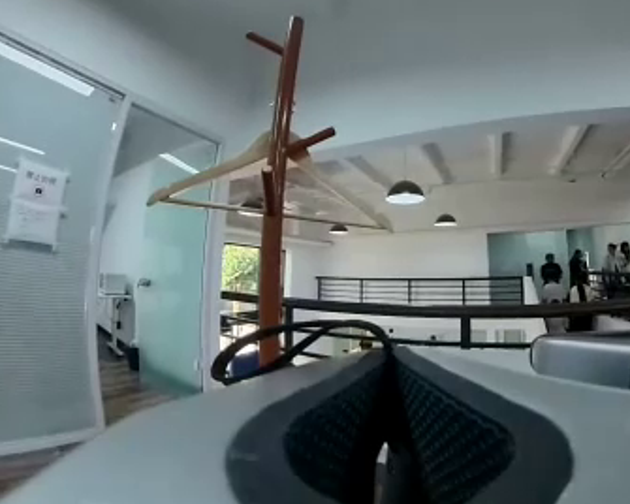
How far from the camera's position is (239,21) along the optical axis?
2159 mm

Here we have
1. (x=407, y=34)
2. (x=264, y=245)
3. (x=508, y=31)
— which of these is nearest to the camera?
(x=264, y=245)

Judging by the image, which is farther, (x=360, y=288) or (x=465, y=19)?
(x=360, y=288)

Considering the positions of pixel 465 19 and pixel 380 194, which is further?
pixel 380 194

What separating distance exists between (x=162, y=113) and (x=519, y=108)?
2624 mm

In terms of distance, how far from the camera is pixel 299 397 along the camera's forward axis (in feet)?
0.261

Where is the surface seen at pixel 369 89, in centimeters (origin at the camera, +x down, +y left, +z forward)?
(-127.0, -38.5, 196.0)

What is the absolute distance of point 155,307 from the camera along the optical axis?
2813 millimetres

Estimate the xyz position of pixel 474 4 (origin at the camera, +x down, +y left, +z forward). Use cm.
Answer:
(-190.3, -114.1, 144.5)

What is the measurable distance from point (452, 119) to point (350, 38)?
1.308m

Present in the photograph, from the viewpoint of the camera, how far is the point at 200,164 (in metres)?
2.692

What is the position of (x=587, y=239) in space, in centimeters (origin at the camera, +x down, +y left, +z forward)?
(-6.7, -551.7, 416.4)

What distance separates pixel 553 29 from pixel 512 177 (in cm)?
449.8

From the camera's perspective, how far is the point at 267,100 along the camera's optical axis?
263.8 centimetres

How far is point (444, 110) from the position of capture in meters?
1.600

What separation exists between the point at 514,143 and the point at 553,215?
6.360 ft

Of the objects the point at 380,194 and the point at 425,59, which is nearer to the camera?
the point at 425,59

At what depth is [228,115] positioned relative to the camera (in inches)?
102.44

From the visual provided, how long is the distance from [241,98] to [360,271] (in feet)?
17.213

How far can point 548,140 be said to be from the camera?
11.355 ft

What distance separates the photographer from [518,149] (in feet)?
13.045

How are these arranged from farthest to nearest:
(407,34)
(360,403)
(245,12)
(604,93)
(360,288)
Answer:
1. (360,288)
2. (245,12)
3. (407,34)
4. (604,93)
5. (360,403)

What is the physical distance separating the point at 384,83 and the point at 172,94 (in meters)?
1.750
